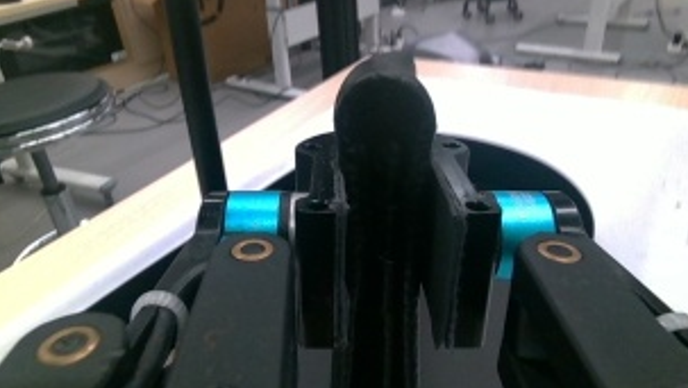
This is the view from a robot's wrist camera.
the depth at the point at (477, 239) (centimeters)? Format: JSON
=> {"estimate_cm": 7.8}
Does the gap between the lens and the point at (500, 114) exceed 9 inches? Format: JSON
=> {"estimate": true}
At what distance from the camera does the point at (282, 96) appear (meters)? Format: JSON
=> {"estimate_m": 2.113}
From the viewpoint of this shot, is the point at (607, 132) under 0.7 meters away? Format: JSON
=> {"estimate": true}
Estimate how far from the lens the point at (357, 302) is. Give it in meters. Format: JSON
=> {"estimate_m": 0.096}
